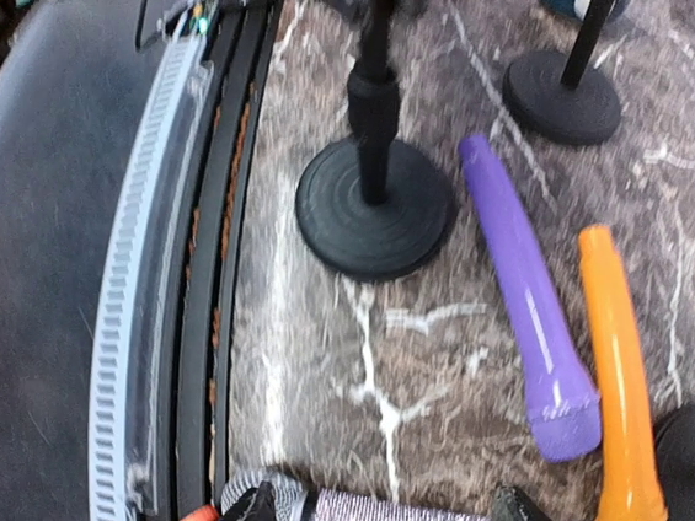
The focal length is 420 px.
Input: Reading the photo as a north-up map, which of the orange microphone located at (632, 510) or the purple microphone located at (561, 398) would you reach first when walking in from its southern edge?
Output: The orange microphone
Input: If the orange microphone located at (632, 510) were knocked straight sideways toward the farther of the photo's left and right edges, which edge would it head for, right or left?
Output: Left
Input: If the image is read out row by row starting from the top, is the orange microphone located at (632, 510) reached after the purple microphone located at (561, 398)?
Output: Yes
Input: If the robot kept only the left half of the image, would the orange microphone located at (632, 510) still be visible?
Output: No
